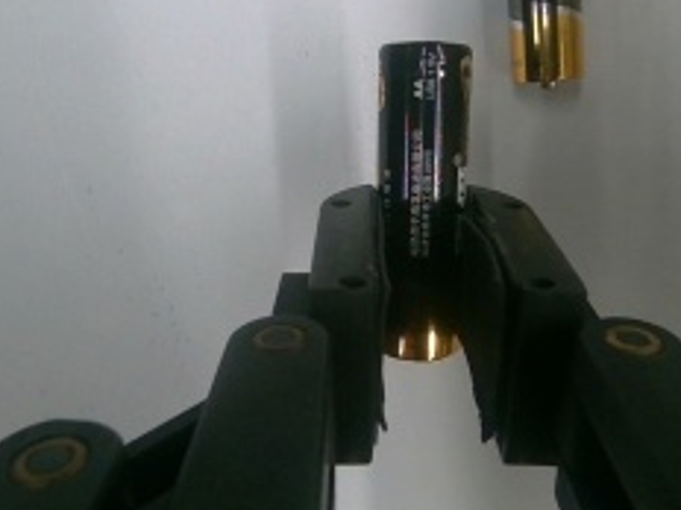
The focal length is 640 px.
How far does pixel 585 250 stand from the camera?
0.145 metres

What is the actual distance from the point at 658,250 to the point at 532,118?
0.044m

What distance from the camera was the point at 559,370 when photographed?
0.238ft

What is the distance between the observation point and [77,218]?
139 millimetres

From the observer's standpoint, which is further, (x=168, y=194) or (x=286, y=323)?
(x=168, y=194)

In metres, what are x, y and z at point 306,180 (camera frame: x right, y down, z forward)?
(-0.007, -0.016, 0.138)

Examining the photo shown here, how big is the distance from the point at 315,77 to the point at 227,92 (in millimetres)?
19

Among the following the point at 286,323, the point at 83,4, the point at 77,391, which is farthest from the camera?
the point at 77,391

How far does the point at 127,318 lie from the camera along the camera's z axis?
0.476 feet

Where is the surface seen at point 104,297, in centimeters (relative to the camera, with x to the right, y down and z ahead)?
(-5.2, 0.9, 14.4)

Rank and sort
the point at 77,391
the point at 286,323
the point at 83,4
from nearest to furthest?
the point at 286,323 < the point at 83,4 < the point at 77,391

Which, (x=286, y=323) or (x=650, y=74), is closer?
(x=286, y=323)

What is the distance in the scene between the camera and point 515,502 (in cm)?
16.2

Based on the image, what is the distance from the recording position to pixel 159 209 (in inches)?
5.46

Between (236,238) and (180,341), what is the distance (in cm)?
2.7

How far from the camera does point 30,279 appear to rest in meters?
0.142

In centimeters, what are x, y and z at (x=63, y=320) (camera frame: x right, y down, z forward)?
(-6.1, 1.4, 14.5)

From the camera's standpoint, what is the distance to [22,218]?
138mm

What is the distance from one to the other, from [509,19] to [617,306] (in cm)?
7.2

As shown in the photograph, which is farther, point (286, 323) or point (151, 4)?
point (151, 4)

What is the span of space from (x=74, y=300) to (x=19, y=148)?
0.113 feet

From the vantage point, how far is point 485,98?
0.442 feet

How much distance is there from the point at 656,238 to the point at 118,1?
0.420 feet
